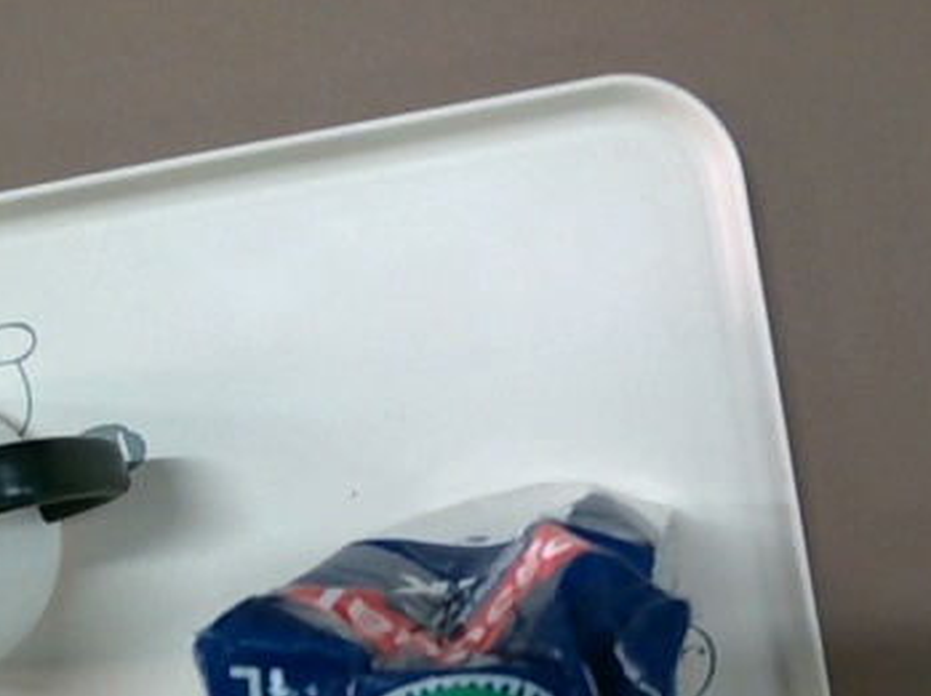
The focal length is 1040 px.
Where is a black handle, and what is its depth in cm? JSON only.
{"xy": [76, 473], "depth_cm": 26.3}
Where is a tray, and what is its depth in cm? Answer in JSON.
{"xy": [348, 329], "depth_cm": 30.9}
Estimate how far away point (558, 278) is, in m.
0.30
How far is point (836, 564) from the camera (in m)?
0.30
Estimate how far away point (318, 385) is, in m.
0.31
